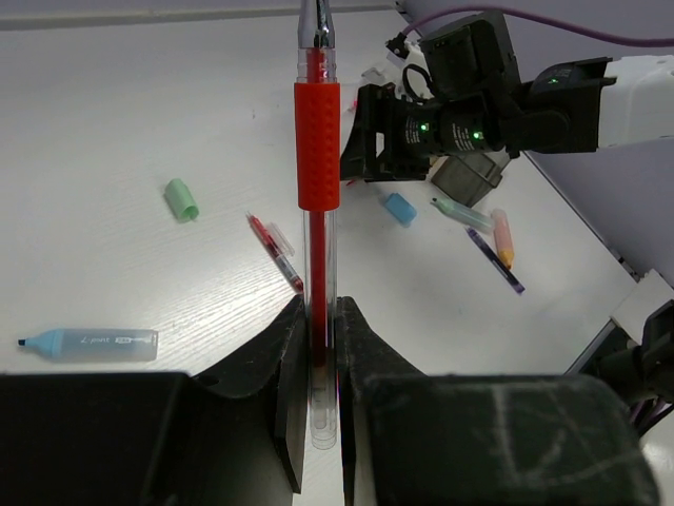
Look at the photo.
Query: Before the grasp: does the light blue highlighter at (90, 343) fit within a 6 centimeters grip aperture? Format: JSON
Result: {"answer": true}
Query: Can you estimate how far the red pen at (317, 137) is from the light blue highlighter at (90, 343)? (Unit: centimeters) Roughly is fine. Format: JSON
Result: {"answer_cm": 32}
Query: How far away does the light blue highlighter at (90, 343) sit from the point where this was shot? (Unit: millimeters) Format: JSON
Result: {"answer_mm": 332}
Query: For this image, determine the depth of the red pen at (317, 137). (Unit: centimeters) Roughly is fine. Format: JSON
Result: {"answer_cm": 9}
